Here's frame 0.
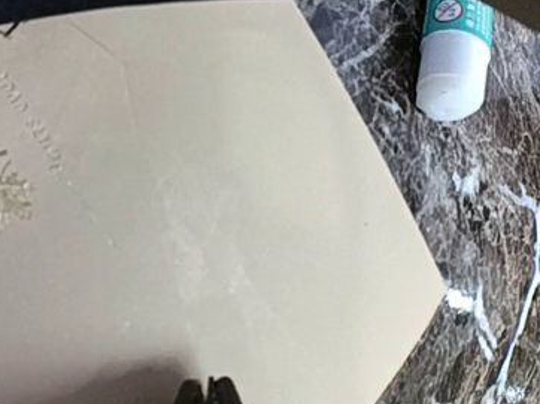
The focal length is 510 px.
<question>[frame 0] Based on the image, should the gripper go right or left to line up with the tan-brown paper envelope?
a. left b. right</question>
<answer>a</answer>
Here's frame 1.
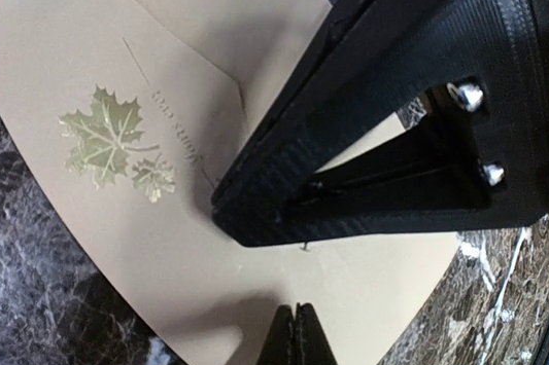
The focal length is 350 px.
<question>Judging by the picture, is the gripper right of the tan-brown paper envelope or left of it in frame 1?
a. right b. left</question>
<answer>a</answer>
